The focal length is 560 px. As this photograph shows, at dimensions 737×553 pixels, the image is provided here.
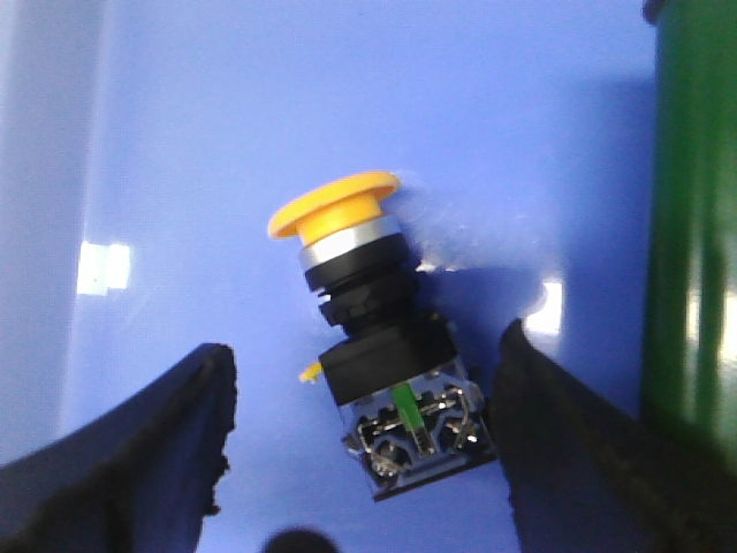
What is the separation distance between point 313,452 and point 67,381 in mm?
83

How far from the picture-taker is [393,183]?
5.65 inches

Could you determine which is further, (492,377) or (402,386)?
(492,377)

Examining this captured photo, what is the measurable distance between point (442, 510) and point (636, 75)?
130mm

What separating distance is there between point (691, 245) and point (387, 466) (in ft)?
0.269

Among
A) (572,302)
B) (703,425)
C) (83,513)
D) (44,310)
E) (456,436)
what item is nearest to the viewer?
(83,513)

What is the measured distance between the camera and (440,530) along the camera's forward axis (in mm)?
157

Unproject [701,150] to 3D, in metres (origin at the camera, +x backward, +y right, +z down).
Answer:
(-0.092, 0.054, -0.016)

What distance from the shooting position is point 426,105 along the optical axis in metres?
0.167

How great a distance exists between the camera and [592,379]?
150 millimetres

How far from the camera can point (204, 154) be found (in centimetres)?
18.0

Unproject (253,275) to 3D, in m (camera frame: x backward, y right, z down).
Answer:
(-0.173, -0.035, 0.008)

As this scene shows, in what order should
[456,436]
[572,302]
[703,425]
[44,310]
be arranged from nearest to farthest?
1. [703,425]
2. [456,436]
3. [572,302]
4. [44,310]

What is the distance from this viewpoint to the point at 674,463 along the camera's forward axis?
0.241 feet

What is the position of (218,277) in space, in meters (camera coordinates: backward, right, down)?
(-0.175, -0.047, 0.008)

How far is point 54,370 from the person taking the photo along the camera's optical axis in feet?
0.588

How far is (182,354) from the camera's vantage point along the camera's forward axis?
0.176m

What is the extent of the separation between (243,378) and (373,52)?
0.106m

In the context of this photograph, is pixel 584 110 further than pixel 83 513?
Yes

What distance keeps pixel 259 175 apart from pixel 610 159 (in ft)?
0.334

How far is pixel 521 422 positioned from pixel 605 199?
0.076 metres

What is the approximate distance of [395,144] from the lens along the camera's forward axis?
0.551 ft
